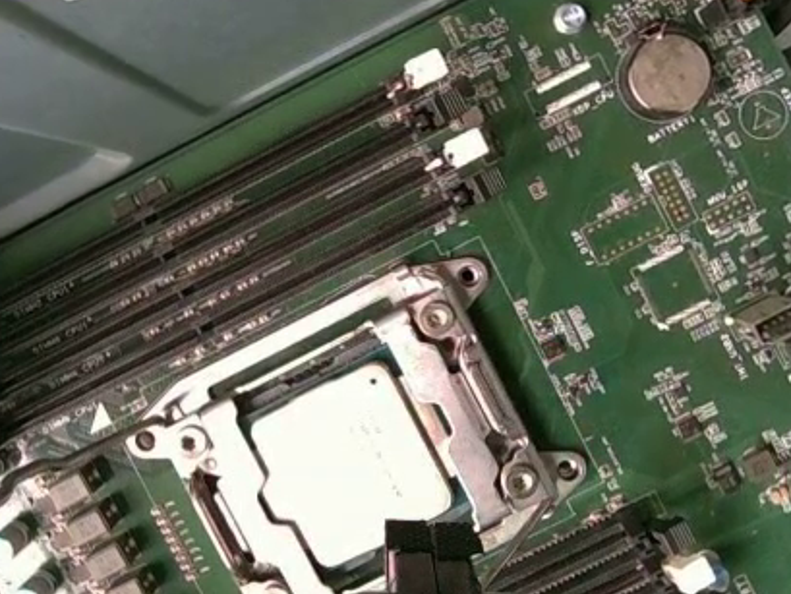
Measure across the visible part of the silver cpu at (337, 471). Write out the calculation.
Physical size ≈ 4.3 cm
Endpoints: (270, 508), (420, 427)
Size in the image = √((420 − 270)² + (508 − 427)²) = 170 px
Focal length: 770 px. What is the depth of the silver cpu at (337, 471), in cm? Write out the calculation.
Depth = focal length × physical size ÷ size in the image = 770 × 4.3 ÷ 170 = 19.5 cm
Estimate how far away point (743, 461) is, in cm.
19.3
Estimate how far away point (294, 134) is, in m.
0.193
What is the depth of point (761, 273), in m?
0.193
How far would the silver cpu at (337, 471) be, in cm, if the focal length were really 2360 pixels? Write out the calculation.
Depth = focal length × physical size ÷ size in the image = 2360 × 4.3 ÷ 170 = 59.7 cm
